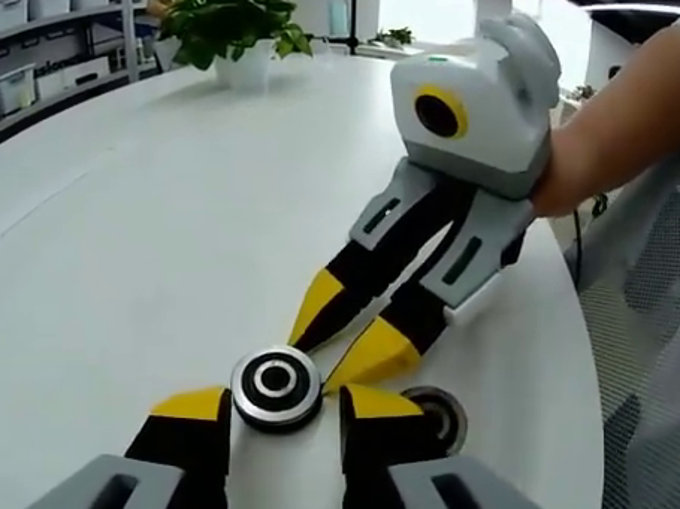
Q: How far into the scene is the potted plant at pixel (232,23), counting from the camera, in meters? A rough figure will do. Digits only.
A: 0.52
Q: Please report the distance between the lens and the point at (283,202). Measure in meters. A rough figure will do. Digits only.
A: 0.28
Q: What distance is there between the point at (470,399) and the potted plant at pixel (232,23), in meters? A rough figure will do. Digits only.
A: 0.75
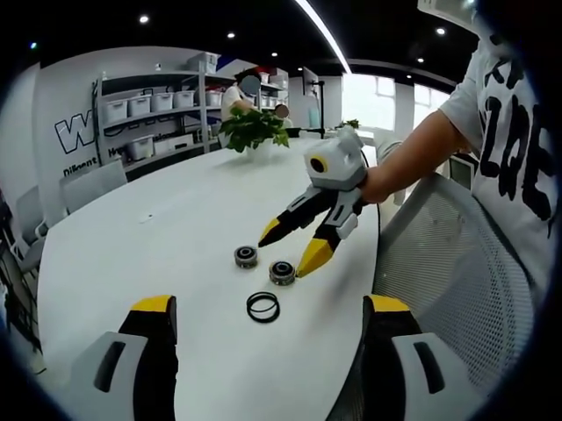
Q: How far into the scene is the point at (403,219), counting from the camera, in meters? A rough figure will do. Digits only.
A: 0.33
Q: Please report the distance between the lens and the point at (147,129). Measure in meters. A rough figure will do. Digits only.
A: 2.00
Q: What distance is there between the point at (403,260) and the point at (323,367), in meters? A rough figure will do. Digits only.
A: 0.24
